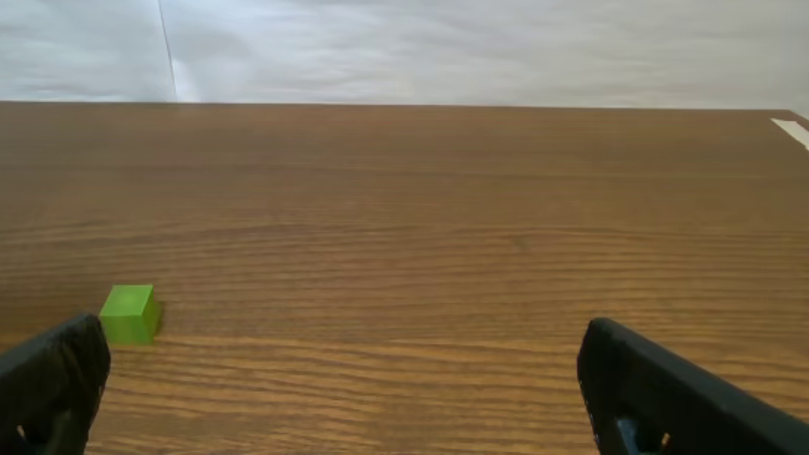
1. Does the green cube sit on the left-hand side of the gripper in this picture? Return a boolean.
true
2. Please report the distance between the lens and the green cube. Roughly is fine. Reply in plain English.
Depth: 12 inches.
